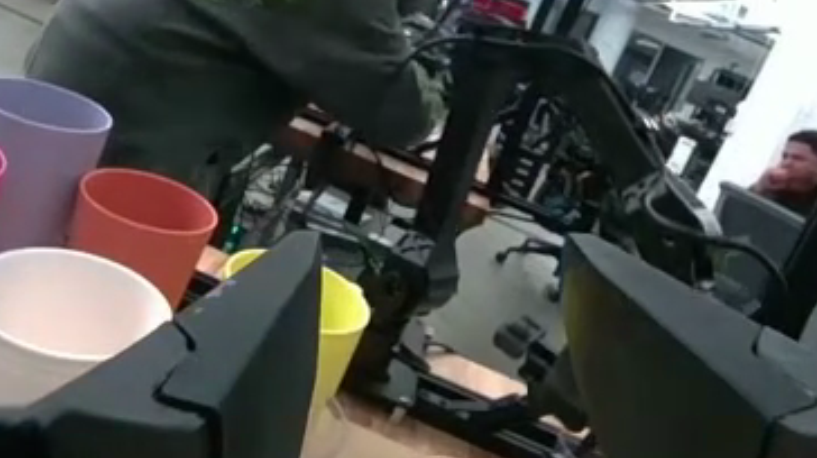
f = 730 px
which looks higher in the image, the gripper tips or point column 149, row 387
the gripper tips

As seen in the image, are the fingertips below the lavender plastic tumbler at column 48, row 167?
yes

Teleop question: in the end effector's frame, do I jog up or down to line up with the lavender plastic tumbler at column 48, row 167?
down

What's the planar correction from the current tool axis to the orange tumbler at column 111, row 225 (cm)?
15.8 centimeters left and 11.7 centimeters down

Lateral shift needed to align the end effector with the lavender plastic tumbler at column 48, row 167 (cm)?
19.7 centimeters left

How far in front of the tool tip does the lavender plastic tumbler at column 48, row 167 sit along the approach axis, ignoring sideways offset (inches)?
about 10.6 inches

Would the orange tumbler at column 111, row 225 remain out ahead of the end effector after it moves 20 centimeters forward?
yes

